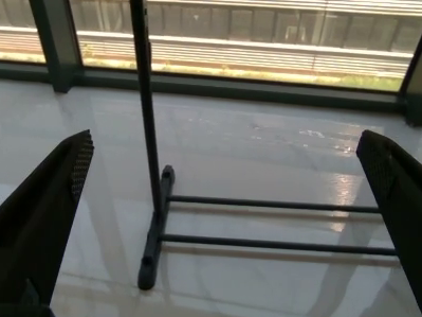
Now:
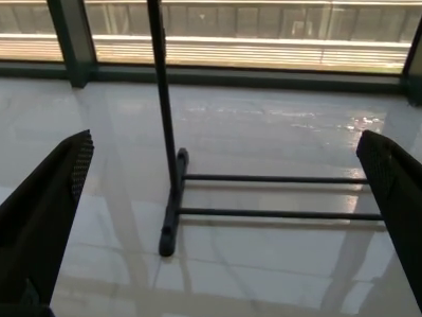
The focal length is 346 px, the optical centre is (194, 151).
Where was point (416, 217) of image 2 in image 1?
on the gripper
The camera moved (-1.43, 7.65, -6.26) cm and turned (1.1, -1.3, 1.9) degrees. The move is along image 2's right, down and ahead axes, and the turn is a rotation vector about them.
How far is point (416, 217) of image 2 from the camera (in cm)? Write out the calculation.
Match in image 1: it moves with the camera, so can't triangulate
Depth by eye ≈ 16.4 cm
